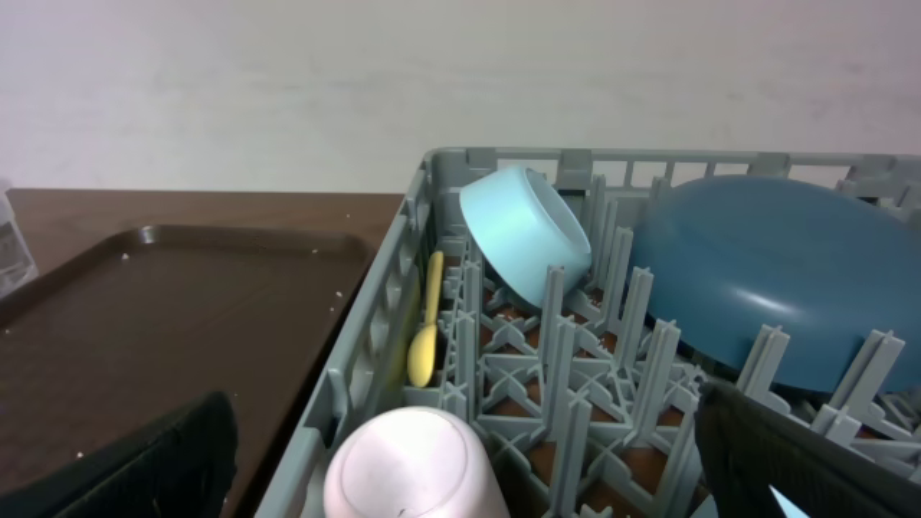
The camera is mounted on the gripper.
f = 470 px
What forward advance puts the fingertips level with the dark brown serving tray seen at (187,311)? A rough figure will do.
28 cm
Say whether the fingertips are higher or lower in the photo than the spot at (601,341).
lower
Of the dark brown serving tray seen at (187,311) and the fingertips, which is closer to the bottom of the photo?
the fingertips
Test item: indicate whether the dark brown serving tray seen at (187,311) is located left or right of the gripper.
left
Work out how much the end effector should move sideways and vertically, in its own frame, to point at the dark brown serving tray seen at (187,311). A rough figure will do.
24 cm to the left, 14 cm down
